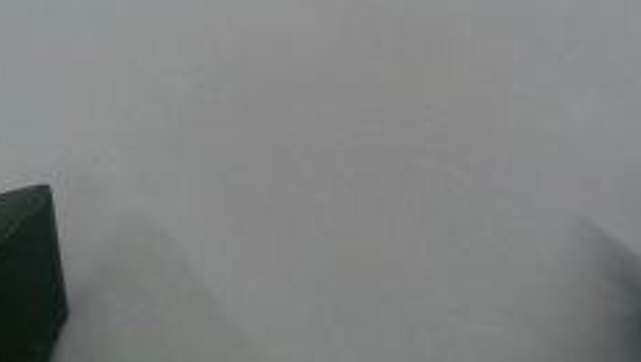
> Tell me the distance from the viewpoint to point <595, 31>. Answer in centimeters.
12.2
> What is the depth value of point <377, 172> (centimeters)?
10.7
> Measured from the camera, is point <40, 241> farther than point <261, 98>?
Nope.
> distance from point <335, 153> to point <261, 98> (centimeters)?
1.8
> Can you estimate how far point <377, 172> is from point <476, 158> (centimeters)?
1.8
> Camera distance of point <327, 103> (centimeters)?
11.3
